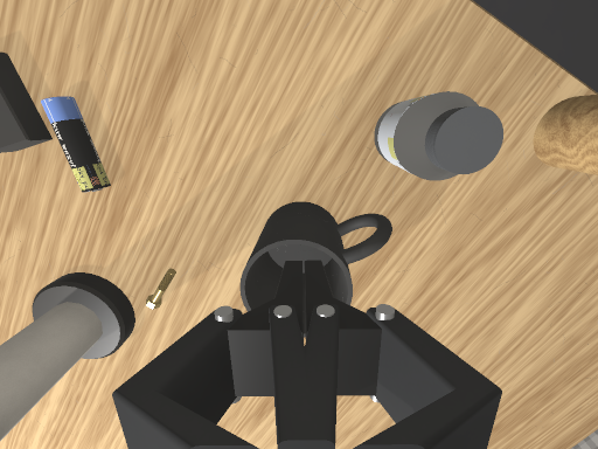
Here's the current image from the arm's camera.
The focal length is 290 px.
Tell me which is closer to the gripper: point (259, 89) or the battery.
point (259, 89)

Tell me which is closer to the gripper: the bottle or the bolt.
bottle

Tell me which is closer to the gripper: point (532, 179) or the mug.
mug

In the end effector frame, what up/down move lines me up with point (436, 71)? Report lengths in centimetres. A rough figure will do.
10 up

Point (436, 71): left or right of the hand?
right

